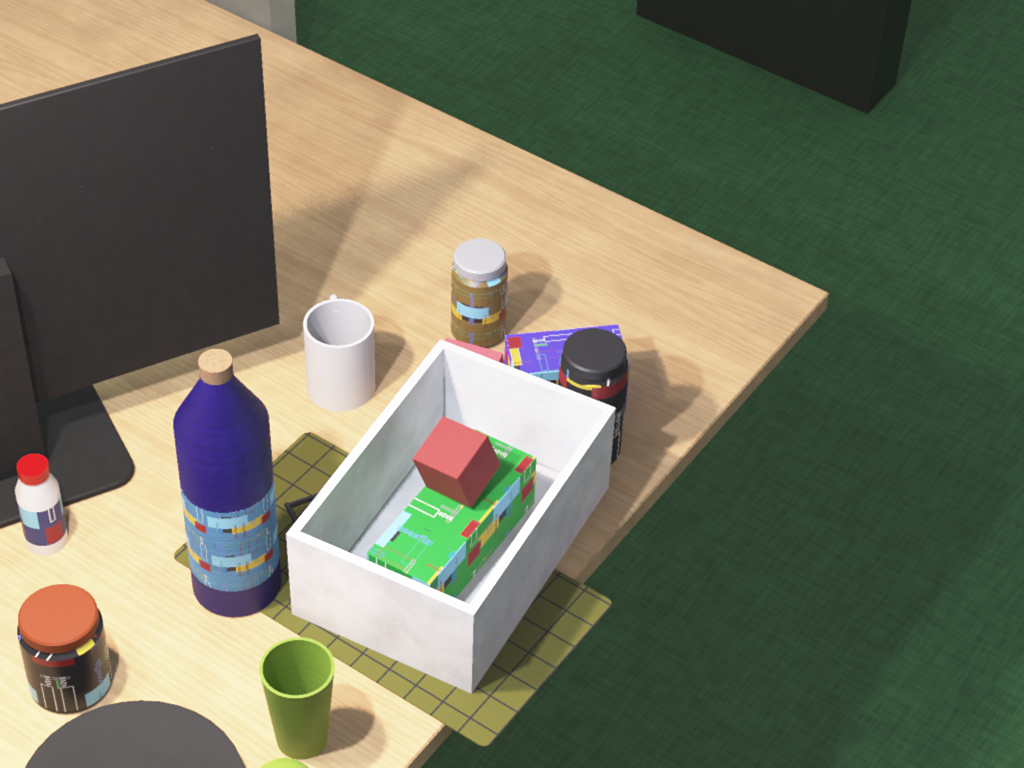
[request] Depth comparison between the spot at pixel [934, 111] and the mug at [339, 354]: which is farther?
[reply] The spot at pixel [934, 111].
[request] How much distance separates the camera from the spot at pixel [238, 536], in metres? Roughly is fine.
[reply] About 2.0 m.
[request] Let me know the depth of the bottle at [227, 491]. Give it in metres. Roughly is fine.
[reply] About 2.0 m.
[request] I'm trying to figure out how much farther back the spot at pixel [667, 43] is than the jar at [64, 648]. Any idea, in metres? Roughly is fine.
[reply] About 2.1 m.
[request] What distance is the spot at pixel [274, 570] from the camera at, in metres? Roughly is fine.
[reply] About 2.1 m.
[request] How much farther from the camera is the spot at pixel [894, 516] than the spot at pixel [42, 452], in metres? Roughly is fine.
[reply] About 1.0 m.
[request] how far away is the spot at pixel [485, 476] from the camera in this shot
Give it in metres. Roughly is fine.
[reply] About 2.1 m.
